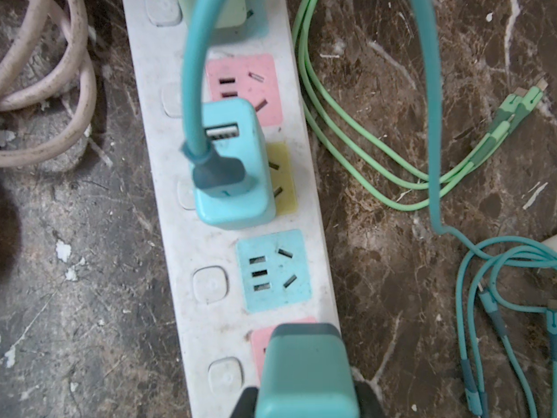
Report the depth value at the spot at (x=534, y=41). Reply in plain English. Somewhere near 20.6cm.
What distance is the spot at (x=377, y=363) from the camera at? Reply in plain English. Around 18.1cm.
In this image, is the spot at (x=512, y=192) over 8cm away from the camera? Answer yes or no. yes
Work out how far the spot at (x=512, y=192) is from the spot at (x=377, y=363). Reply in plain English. It comes to 14.2cm.
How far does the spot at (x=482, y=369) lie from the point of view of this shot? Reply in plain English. It's about 17.9cm away.
